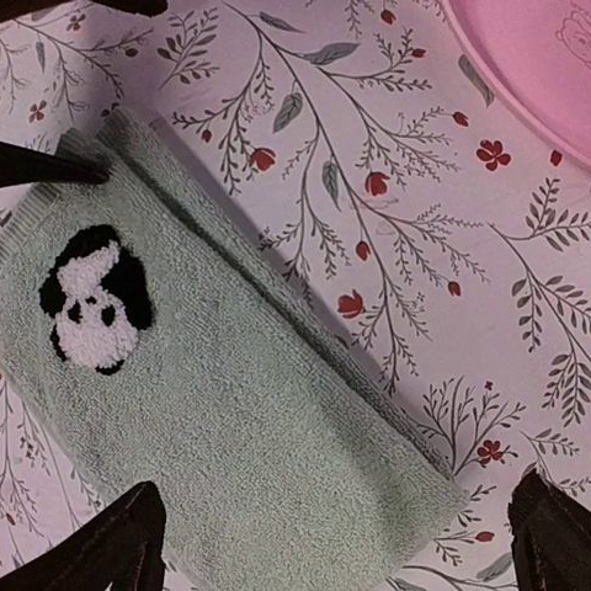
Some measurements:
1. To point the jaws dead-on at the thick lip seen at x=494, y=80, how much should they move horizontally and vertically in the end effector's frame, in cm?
right 6.9cm, up 10.3cm
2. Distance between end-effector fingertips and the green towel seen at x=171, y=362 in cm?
10.0cm
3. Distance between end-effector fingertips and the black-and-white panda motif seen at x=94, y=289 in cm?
13.8cm
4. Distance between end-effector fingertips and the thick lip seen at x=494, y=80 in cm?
17.2cm
